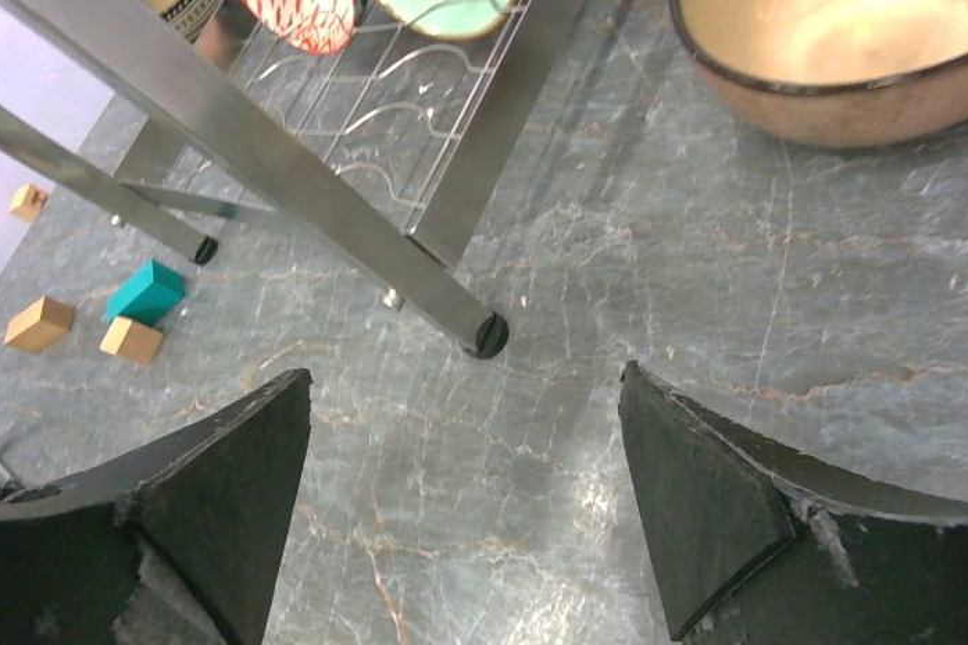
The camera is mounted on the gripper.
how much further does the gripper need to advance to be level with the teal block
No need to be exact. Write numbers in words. nineteen centimetres
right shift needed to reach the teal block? no
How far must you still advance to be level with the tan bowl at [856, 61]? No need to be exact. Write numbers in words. fourteen centimetres
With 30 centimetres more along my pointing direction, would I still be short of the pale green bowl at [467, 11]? no
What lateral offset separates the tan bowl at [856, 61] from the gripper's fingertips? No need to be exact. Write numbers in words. right fifteen centimetres
